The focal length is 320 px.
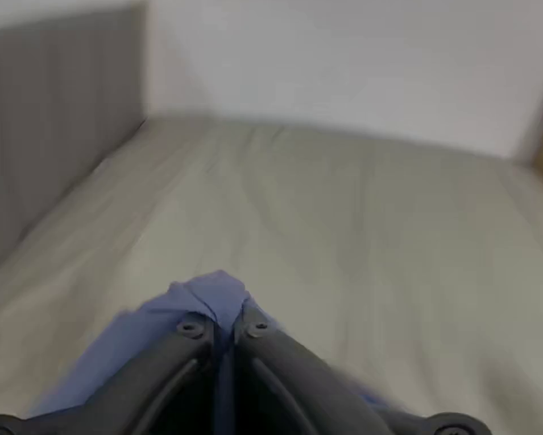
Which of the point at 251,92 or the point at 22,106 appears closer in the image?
the point at 22,106

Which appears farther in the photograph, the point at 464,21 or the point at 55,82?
the point at 464,21

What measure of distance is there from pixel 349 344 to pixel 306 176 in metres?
0.434

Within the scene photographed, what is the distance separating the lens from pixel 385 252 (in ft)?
1.825

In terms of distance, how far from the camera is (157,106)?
0.991m

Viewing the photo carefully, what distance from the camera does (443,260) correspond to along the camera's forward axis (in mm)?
551

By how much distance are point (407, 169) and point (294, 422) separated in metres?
0.878

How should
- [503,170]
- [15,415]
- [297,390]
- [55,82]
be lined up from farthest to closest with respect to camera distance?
1. [503,170]
2. [55,82]
3. [15,415]
4. [297,390]

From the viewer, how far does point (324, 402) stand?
6.6 cm

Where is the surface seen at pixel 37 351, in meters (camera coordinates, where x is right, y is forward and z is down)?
(-0.286, 0.318, 0.183)

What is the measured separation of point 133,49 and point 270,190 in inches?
22.05

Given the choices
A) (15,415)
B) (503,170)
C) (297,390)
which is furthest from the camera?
(503,170)

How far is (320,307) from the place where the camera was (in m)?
0.450

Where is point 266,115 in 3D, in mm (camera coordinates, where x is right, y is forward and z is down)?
(-12, 1008, -326)

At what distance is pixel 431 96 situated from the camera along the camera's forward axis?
3.107 feet

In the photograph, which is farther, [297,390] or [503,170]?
[503,170]

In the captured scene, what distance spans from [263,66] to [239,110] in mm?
164

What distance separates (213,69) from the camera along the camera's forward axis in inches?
36.24

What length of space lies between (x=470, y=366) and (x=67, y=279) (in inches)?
23.47

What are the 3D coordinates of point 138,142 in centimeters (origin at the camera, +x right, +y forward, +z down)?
(-36.8, 82.7, -20.7)

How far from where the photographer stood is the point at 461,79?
35.69 inches

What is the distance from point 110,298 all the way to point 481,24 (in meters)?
1.233

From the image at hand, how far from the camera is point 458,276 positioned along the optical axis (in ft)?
1.697
